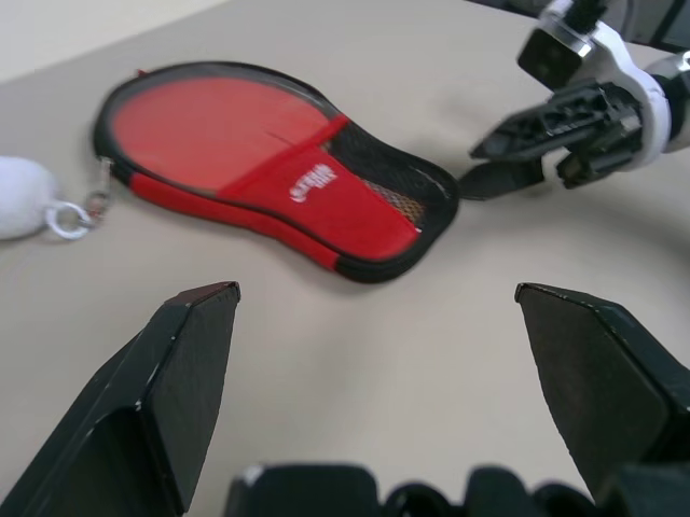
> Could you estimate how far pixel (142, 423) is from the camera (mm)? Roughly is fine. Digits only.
59
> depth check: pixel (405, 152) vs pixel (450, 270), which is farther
pixel (405, 152)
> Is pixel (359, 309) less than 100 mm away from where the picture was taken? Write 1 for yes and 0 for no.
0
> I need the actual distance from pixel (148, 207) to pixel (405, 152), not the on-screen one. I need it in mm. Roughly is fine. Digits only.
184
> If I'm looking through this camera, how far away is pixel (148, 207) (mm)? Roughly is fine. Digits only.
271
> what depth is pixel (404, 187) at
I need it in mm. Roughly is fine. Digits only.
291
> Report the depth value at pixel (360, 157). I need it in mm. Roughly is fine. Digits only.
313
